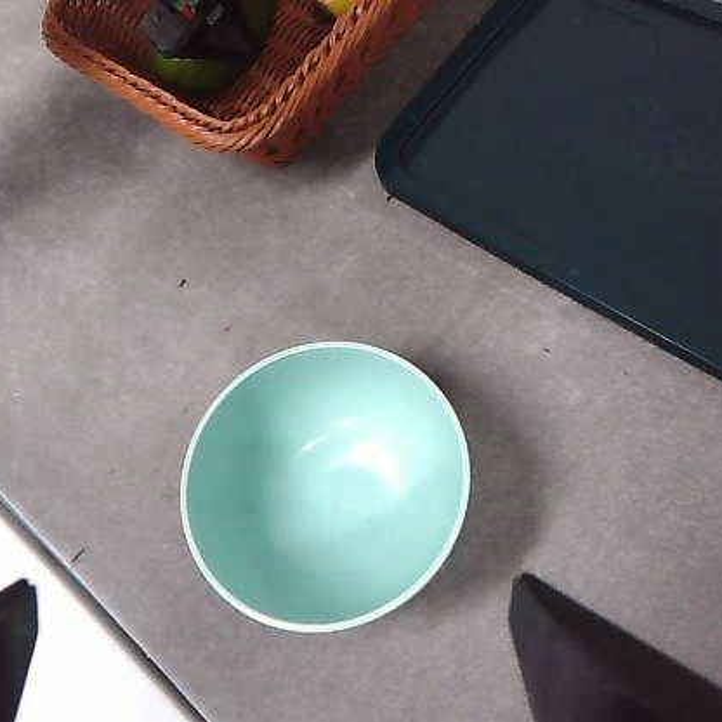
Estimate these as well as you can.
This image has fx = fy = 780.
* **the teal bowl @ <327, 485> L/R of the fingertips:** Right
* **forward reach from fingertips to the teal bowl @ <327, 485>:** 223 millimetres
